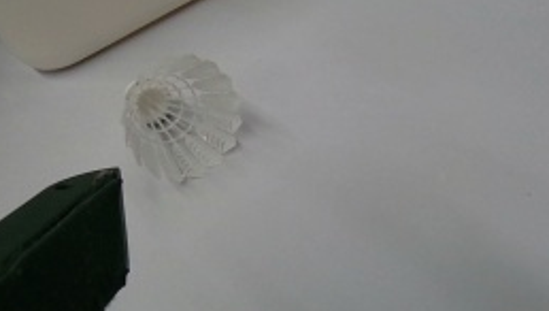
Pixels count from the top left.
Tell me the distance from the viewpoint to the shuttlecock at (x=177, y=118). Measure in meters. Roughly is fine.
The depth is 0.28 m.
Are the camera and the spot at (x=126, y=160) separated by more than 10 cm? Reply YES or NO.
YES
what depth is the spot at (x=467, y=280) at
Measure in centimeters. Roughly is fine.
About 18 cm.
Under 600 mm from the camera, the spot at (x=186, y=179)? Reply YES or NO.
YES
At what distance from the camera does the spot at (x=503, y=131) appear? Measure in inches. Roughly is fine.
9 in, roughly.
